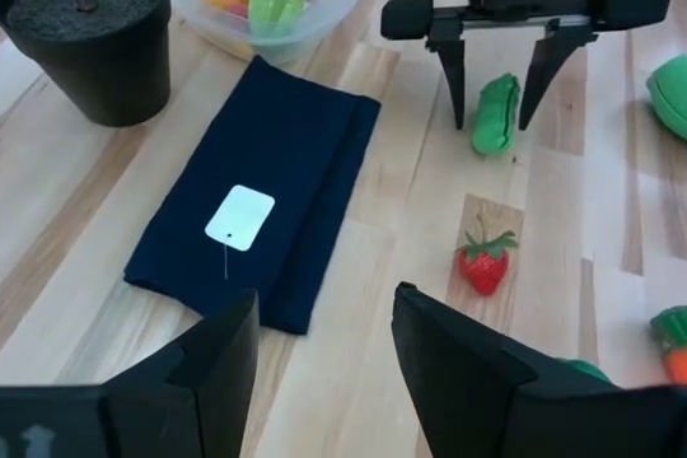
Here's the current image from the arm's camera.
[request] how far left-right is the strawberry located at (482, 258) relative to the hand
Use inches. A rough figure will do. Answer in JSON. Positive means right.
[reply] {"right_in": 5}
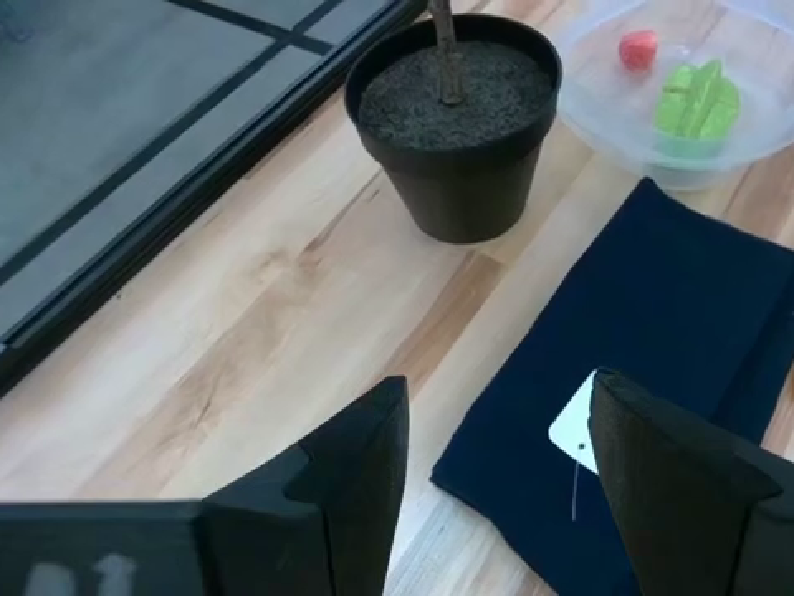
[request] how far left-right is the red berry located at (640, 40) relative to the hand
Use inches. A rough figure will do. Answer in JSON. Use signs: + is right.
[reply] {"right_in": 5}
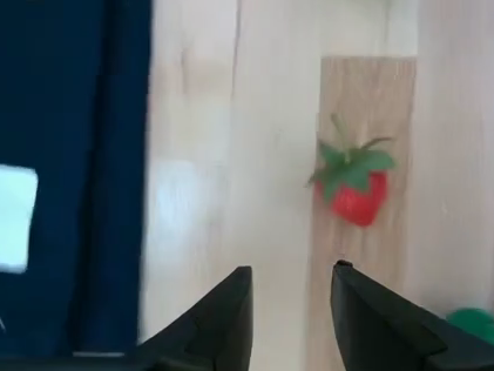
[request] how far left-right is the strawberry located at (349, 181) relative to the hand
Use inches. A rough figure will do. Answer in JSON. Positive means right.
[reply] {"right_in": 1}
